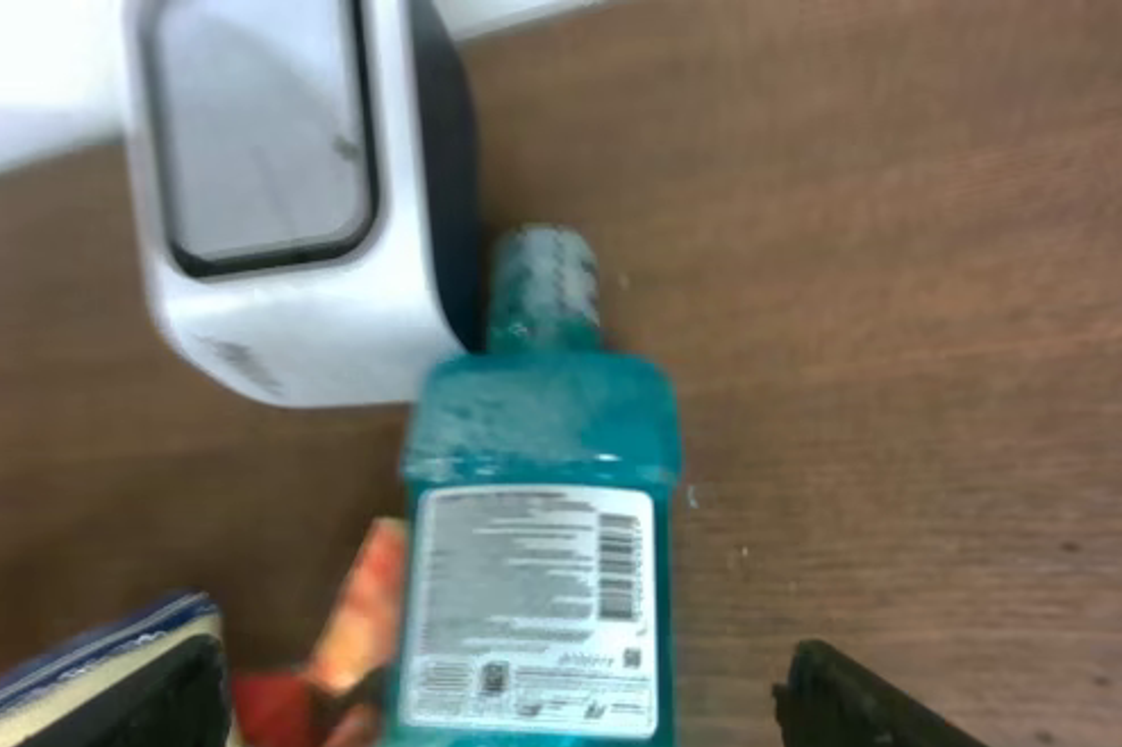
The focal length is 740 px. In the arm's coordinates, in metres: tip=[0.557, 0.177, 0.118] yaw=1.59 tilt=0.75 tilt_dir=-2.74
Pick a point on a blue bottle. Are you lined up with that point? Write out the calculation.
Blue bottle: pixel (532, 691)
Spot straight below the gripper: (609, 645)
Gap right in the picture ≈ -0.016 m
Gap up in the picture ≈ -0.010 m
Picture right, in the arm's axes = (cos(yaw), sin(yaw)) = (cos(1.59), sin(1.59)) = (-0.019, 1.000)
Picture up, in the arm's axes = (-sin(yaw), cos(yaw)) = (-1.000, -0.019)
Move = gap right × picture right + gap up × picture up = -0.016 × (-0.019, 1.000) + (-0.010) × (-1.000, -0.019) = (0.010, -0.016) m
New position = tip + move = (0.557, 0.177) + (0.010, -0.016) = (0.567, 0.161) m
Length of the move = √(0.010² + (-0.016)²) = 0.019 m
Lined up (within 0.02 m)? 0.019 < 0.02, so yes
